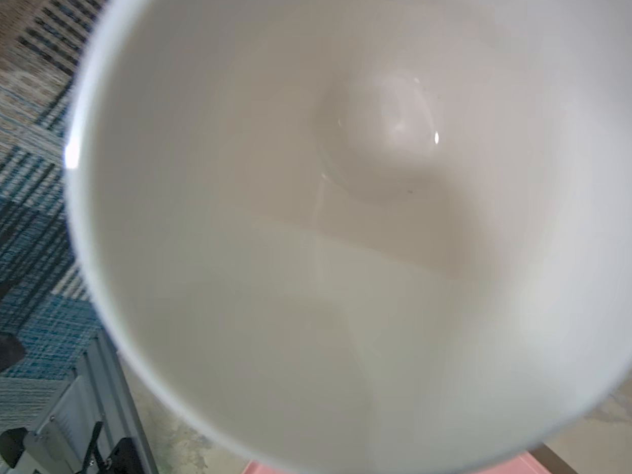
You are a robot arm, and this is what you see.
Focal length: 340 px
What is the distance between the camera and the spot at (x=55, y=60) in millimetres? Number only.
504
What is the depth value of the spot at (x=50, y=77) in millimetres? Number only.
510
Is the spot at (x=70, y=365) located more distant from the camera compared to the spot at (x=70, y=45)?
yes
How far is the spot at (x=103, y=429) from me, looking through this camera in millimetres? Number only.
601
